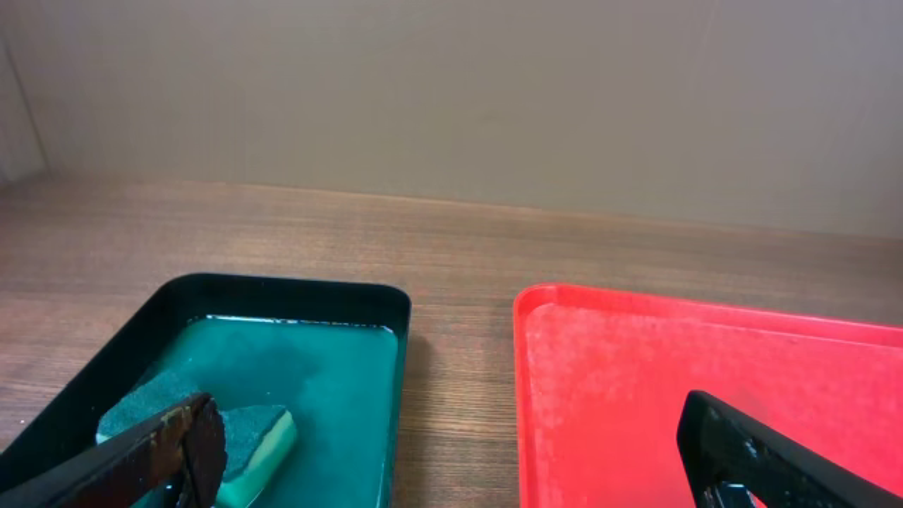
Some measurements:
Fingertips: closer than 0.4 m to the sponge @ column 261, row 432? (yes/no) Yes
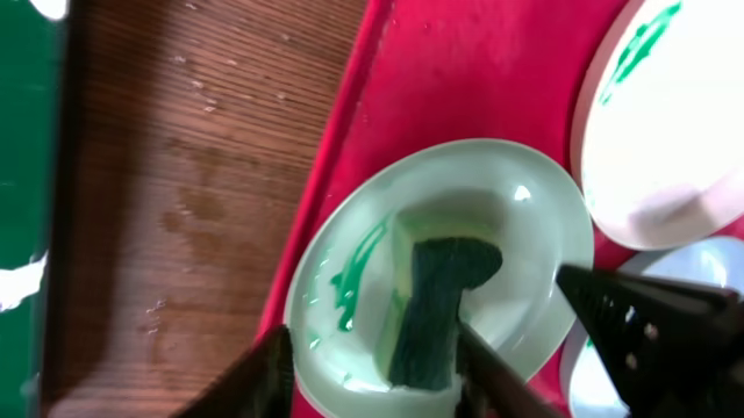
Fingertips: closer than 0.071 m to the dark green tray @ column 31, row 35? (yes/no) No
